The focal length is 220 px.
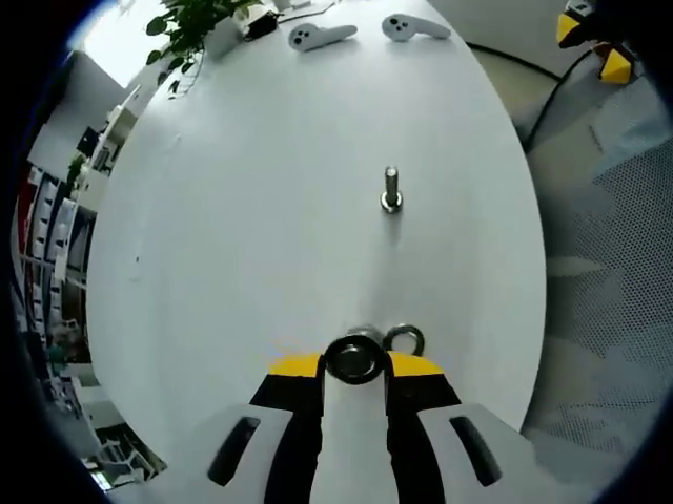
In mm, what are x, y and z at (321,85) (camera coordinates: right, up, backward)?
(-43, 249, -255)

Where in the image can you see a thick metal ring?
[354, 358]

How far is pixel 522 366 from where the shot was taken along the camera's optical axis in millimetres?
150

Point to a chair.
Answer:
(610,273)

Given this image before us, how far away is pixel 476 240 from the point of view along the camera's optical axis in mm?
182

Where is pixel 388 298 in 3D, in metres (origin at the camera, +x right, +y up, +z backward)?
(0.033, -0.037, -0.187)

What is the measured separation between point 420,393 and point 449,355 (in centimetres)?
12.5

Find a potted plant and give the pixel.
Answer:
(195, 26)

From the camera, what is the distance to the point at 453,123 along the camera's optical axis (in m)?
0.207

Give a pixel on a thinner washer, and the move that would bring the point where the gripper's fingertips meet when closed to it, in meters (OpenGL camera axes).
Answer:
[404,339], offset (0.048, -0.021, -0.052)

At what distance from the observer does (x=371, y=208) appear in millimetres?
204

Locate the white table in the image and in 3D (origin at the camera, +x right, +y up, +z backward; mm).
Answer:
[263,210], at (-94, 49, -225)

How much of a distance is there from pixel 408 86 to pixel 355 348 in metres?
0.311

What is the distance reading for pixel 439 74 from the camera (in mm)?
227

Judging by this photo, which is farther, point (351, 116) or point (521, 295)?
point (351, 116)

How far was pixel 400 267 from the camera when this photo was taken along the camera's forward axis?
0.190 metres

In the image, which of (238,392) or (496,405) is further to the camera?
(238,392)

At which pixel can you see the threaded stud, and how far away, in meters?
(391,191), 0.164 meters

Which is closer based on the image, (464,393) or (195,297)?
(464,393)

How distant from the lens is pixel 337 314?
0.192 m

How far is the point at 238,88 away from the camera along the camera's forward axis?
0.300 metres

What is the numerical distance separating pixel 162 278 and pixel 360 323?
29.4 centimetres

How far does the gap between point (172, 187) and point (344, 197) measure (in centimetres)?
30.6
